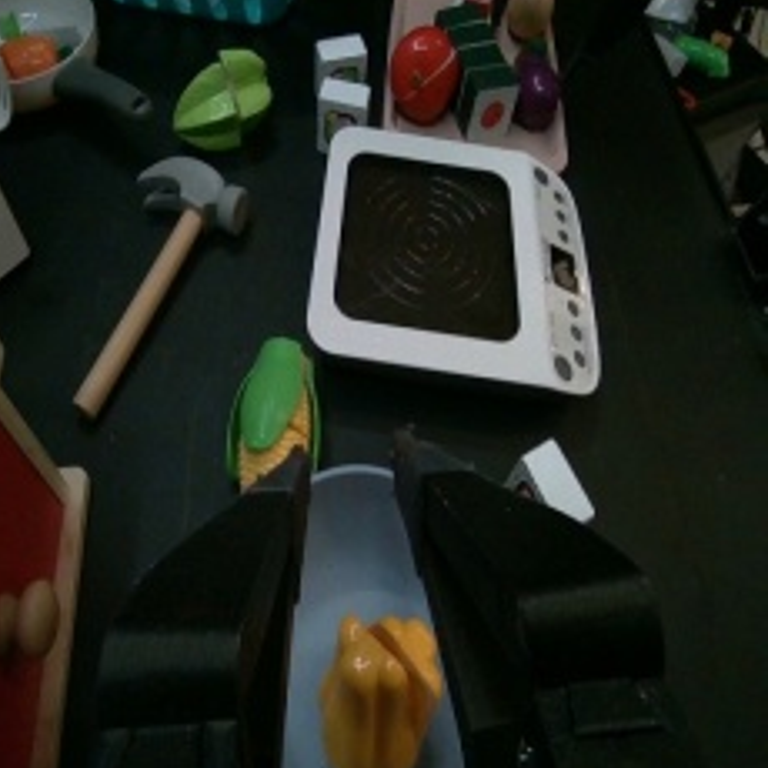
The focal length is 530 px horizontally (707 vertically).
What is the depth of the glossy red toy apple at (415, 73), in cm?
41.9
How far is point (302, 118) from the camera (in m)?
0.43
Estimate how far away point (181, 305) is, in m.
0.35
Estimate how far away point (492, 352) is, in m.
0.30
